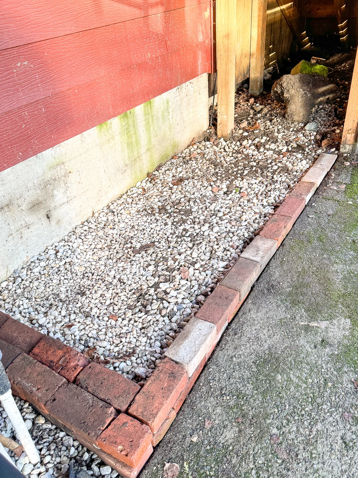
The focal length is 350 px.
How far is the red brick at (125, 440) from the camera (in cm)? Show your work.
Edges: (111, 422), (151, 447)
Real size ≈ 23.2 cm
Size in pixels = √((151 − 111)² + (447 − 422)²) = 47 px
Depth = focal length × real size ÷ size in pixels = 350 × 23.2 ÷ 47 = 172.8 cm
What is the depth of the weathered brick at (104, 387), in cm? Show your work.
Edges: (82, 369), (132, 400)
Real size ≈ 32.3 cm
Size in pixels = √((132 − 82)² + (400 − 369)²) = 59 px
Depth = focal length × real size ÷ size in pixels = 350 × 32.3 ÷ 59 = 191.6 cm
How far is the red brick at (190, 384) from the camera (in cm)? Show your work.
Edges: (205, 357), (174, 410)
Real size ≈ 36.2 cm
Size in pixels = √((205 − 174)² + (410 − 357)²) = 61 px
Depth = focal length × real size ÷ size in pixels = 350 × 36.2 ÷ 61 = 207.7 cm
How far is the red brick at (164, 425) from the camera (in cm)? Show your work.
Edges: (175, 411), (152, 444)
Real size ≈ 21.7 cm
Size in pixels = √((175 − 152)² + (444 − 411)²) = 40 px
Depth = focal length × real size ÷ size in pixels = 350 × 21.7 ÷ 40 = 189.9 cm
